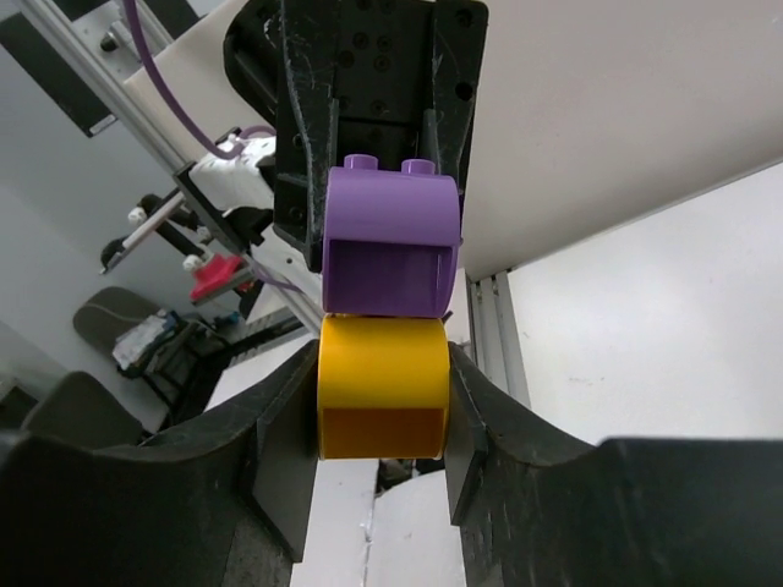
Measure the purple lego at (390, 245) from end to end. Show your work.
Actual span ≈ 3.6 cm
Endpoints: (387, 316), (395, 173)
Span in the image = √((395 - 387)² + (316 - 173)²) = 143 px
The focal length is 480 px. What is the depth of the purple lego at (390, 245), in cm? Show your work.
Depth = focal length × actual span / span in the image = 480 × 3.6 / 143 = 12.1 cm
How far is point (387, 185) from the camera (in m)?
0.118
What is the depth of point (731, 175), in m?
0.739
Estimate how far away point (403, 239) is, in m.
0.114
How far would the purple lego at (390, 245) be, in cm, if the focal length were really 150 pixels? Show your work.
Depth = focal length × actual span / span in the image = 150 × 3.6 / 143 = 3.8 cm
